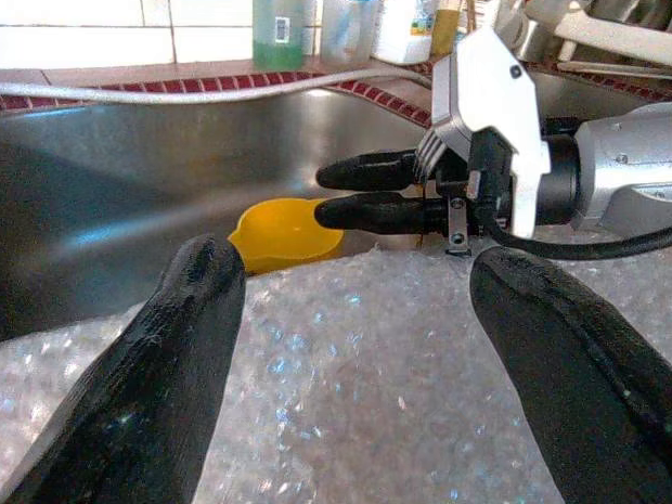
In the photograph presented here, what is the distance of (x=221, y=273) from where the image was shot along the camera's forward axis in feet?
0.288

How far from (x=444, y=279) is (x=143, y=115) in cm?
36.5

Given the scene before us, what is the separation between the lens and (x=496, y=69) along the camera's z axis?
0.598 ft

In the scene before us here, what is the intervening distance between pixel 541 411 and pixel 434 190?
191 millimetres

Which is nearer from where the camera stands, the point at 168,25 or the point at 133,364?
the point at 133,364

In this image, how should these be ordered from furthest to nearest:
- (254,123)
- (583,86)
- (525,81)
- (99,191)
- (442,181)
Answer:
(583,86), (254,123), (99,191), (442,181), (525,81)

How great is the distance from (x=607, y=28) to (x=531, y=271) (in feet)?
2.751

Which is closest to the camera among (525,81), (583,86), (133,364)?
(133,364)

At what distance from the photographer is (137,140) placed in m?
0.431

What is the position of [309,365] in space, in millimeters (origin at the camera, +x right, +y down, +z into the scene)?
(-8, 35, 135)

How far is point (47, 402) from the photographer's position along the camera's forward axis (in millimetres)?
106

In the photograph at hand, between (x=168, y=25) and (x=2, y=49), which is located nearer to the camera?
(x=2, y=49)

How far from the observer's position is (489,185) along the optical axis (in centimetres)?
18.1

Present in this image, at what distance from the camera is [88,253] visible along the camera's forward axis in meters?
0.433

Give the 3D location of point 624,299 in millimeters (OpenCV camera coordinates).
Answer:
(124, 20, 186)

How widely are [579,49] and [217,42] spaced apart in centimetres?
64.9

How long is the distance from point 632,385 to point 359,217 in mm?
201

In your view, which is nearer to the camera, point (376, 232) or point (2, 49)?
point (376, 232)

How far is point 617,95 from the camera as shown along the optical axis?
0.723 metres

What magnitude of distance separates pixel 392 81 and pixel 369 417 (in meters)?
0.498

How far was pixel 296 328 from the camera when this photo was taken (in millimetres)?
141

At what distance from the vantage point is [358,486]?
0.379ft

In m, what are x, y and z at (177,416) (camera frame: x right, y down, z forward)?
(-0.023, 0.024, 0.065)
